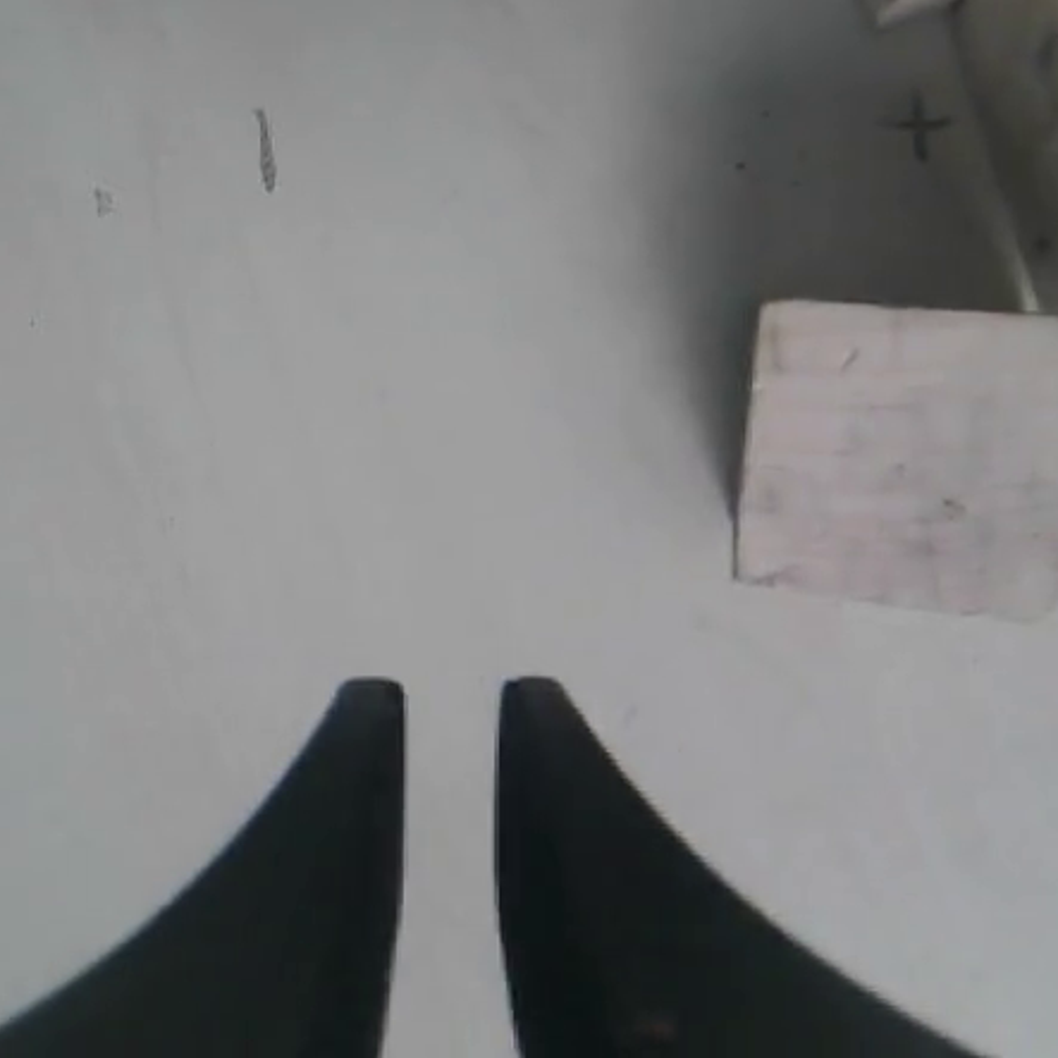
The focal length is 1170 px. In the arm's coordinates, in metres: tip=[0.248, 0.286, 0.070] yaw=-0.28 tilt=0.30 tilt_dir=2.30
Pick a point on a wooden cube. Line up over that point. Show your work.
Wooden cube: pixel (913, 466)
Going straight down, the gripper lands at: (577, 539)
Gap right in the image ~ 0.047 m
Gap up in the image ~ 0.024 m
Image right, in the arm's axes = (cos(yaw), sin(yaw)) = (cos(-0.28), sin(-0.28)) = (0.961, -0.276)
Image up, in the arm's axes = (-sin(yaw), cos(yaw)) = (0.276, 0.961)
Move = gap right * image right + gap up * image up = 0.047 * (0.961, -0.276) + 0.024 * (0.276, 0.961) = (0.052, 0.010) m
New position = tip + move = (0.248, 0.286) + (0.052, 0.010) = (0.300, 0.296) m
Length of the move = sqrt(0.052**2 + 0.010**2) = 0.053 m
Already lined up (within 0.02 m)? 0.053 >= 0.02, so no
